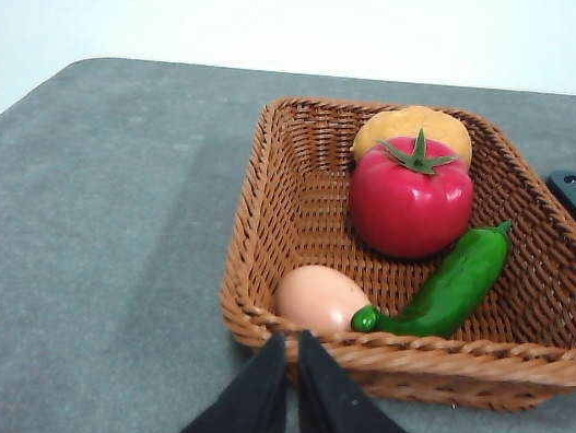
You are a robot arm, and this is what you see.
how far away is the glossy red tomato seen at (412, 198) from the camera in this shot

The glossy red tomato seen at (412, 198) sits about 0.298 meters away.

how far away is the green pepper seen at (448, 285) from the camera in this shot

The green pepper seen at (448, 285) sits about 0.277 meters away.

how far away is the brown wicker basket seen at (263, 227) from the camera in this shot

The brown wicker basket seen at (263, 227) sits about 0.282 meters away.

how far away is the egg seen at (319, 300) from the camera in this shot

The egg seen at (319, 300) sits about 0.241 meters away.

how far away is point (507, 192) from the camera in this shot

Point (507, 192) sits about 0.353 meters away.

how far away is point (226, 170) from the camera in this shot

Point (226, 170) sits about 0.450 meters away.

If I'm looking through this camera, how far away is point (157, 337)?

Somewhere near 0.274 meters.

